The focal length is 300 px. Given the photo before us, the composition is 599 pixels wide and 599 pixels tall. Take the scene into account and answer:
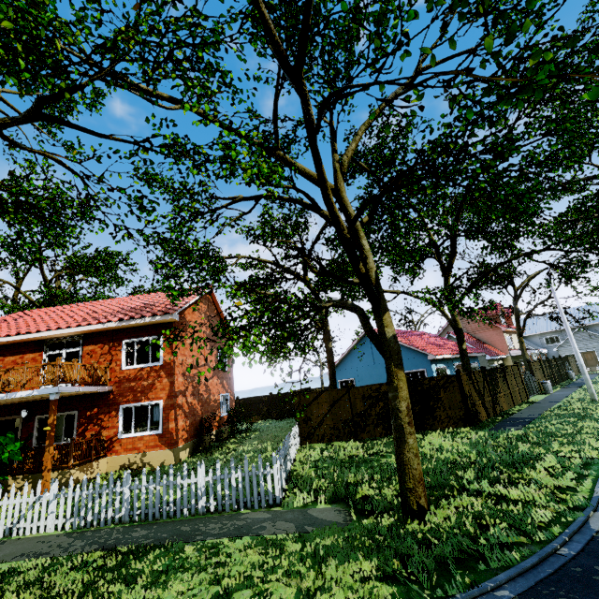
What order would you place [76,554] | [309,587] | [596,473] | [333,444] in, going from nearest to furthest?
1. [309,587]
2. [76,554]
3. [596,473]
4. [333,444]

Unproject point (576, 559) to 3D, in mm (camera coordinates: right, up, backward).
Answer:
(4105, -3855, -4445)

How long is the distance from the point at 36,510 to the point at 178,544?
15.5 ft

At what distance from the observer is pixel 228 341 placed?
24.3 feet

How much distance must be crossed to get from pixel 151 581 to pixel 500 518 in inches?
250

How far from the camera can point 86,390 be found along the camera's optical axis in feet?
40.8

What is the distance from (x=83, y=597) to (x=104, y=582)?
377 mm

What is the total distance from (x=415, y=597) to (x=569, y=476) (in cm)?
611

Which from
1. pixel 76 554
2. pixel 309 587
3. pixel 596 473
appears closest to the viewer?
pixel 309 587

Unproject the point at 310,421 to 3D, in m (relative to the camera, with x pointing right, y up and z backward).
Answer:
(0.53, -5.96, -14.62)

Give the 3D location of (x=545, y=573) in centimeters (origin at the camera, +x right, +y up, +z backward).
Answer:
(347, -387, -423)

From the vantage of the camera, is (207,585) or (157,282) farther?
(157,282)

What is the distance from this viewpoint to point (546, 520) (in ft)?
18.0

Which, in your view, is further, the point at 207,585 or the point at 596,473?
the point at 596,473

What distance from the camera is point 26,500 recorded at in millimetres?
7957

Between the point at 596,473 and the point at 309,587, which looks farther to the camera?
the point at 596,473

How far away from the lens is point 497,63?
200 inches

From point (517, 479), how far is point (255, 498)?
644 centimetres

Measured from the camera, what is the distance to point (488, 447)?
9508 mm

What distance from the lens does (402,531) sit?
220 inches

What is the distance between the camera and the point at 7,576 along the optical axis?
18.8ft

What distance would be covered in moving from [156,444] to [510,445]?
45.2 ft

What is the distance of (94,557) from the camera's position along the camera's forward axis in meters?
6.07
